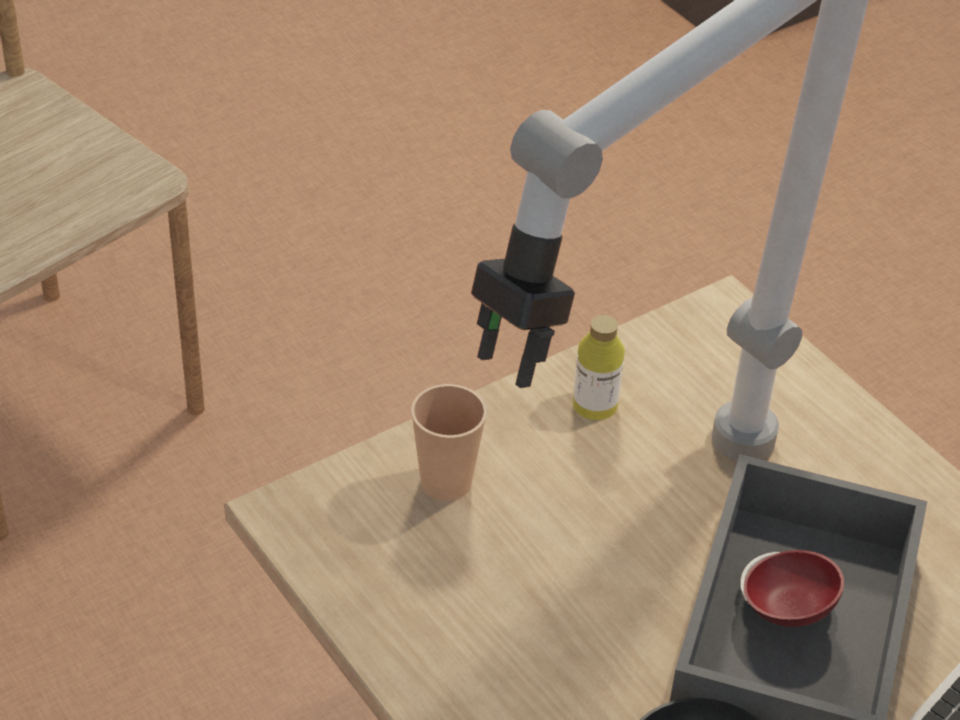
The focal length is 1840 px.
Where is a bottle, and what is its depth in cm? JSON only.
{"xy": [599, 370], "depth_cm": 204.0}
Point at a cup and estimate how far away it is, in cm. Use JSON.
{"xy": [447, 438], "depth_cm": 191.1}
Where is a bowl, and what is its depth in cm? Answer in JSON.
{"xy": [794, 587], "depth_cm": 189.3}
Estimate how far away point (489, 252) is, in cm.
327.5
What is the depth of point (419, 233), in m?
3.306
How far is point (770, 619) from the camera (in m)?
1.832
